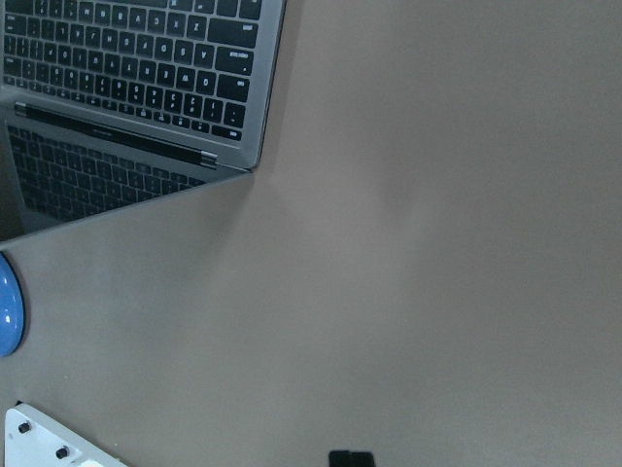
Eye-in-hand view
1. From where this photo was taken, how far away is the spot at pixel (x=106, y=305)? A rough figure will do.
Approximately 43 centimetres
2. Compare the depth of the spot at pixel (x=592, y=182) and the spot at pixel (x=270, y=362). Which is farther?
The spot at pixel (x=270, y=362)
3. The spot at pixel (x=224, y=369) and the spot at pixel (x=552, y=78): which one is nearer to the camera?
The spot at pixel (x=552, y=78)
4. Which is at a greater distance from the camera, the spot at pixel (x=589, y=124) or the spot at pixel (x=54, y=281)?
The spot at pixel (x=54, y=281)
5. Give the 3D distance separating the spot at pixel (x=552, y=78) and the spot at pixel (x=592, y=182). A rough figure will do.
Approximately 6 centimetres
